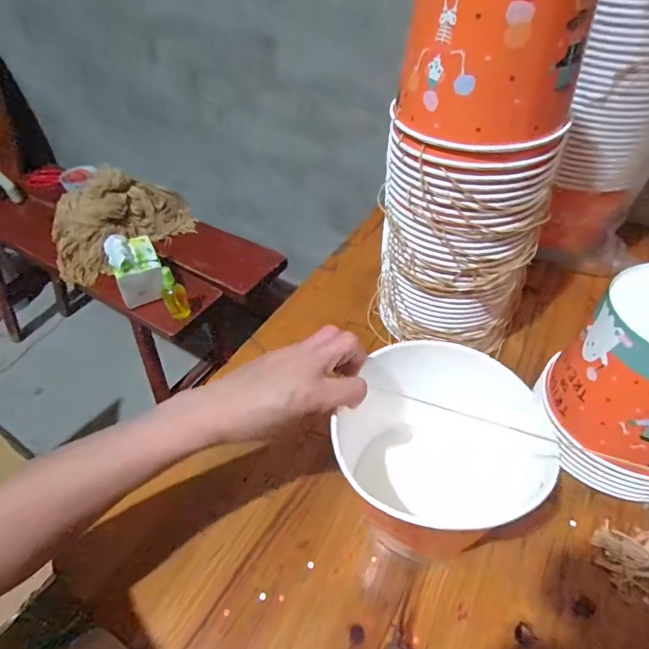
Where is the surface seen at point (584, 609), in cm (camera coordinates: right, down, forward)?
(21.9, 24.0, 36.2)

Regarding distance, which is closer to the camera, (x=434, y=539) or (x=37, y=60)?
(x=434, y=539)

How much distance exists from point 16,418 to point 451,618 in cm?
145.7

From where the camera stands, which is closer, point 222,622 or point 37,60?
point 222,622

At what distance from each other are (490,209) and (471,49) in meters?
0.135

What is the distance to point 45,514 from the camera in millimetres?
293

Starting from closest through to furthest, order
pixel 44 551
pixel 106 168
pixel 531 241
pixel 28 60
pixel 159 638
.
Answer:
1. pixel 44 551
2. pixel 159 638
3. pixel 531 241
4. pixel 106 168
5. pixel 28 60

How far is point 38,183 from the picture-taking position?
1.363 m

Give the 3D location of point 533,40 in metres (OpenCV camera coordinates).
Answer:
(0.151, -0.204, 0.310)

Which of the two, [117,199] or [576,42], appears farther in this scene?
[117,199]

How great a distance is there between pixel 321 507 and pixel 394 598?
102 mm

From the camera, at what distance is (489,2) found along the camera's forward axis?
0.302 metres

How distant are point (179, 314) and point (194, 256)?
0.680 ft

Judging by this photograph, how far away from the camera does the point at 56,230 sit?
3.349ft

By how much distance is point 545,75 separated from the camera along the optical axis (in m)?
0.330

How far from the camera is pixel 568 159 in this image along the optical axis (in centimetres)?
55.3

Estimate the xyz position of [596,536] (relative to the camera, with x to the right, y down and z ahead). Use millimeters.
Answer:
(252, 196, 399)

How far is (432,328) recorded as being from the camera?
0.515m

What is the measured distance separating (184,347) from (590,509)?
78.1 centimetres

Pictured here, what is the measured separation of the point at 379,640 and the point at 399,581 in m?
0.048

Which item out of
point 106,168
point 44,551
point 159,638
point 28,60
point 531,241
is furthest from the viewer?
point 28,60

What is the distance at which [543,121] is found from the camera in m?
0.357

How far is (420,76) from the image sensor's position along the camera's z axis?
1.190 feet
